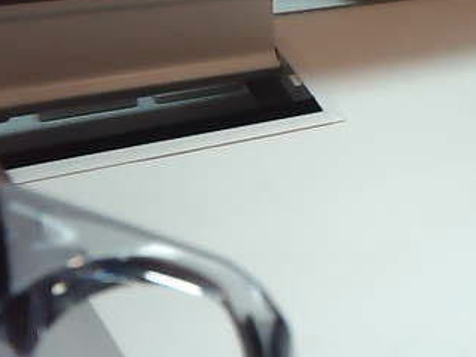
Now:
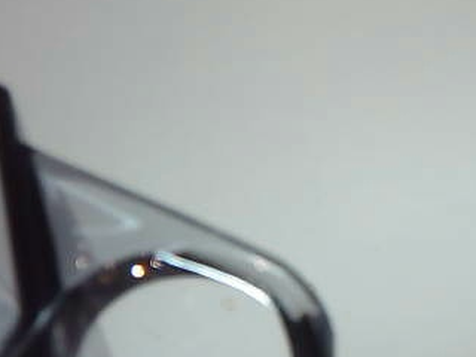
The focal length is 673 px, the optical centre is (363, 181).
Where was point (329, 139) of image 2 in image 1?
[368, 309]
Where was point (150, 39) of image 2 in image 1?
[249, 262]
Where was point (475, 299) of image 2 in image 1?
out of view
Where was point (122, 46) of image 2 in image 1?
[234, 270]
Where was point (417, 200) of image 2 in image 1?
[427, 339]
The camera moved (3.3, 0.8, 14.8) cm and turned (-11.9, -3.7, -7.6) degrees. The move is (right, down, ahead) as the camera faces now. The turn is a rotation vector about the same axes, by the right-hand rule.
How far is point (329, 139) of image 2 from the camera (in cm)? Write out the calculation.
In image 1: (368, 309)
Lens distortion: small
Without the rotation = (368, 309) rotated by (11.9, 3.7, 7.6) degrees = (404, 171)
Disparity in x = 404 - 329 = 75 px
Pixels from centre = 404 - 363 = 41 px
Depth = (focal length * move right - pixels from centre * move ahead) / disparity = (673 * 3.3 - 41 * 14.8) / 75 = (2220.9 - 606.8) / 75 = 1614.1 / 75 = 21.5 cm
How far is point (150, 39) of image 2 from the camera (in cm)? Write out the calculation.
In image 1: (249, 262)
Lens distortion: small
Without the rotation = (249, 262) rotated by (11.9, 3.7, 7.6) degrees = (293, 109)
Disparity in x = 293 - 150 = 143 px
Pixels from centre = 293 - 363 = -70 px
Depth = (focal length * move right - pixels from centre * move ahead) / disparity = (673 * 3.3 - (-70) * 14.8) / 143 = (2220.9 - (-1036)) / 143 = 3256.9 / 143 = 22.8 cm
